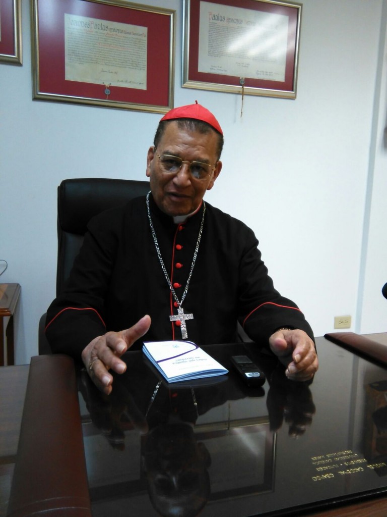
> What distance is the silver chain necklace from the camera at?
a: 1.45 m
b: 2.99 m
a
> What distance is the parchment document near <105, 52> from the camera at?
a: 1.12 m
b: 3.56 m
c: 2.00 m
c
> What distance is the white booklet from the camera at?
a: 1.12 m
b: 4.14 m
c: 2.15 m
a
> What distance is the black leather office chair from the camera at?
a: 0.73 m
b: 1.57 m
b
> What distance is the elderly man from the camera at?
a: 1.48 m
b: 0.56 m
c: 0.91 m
a
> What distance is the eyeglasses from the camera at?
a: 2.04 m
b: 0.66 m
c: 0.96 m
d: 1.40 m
d
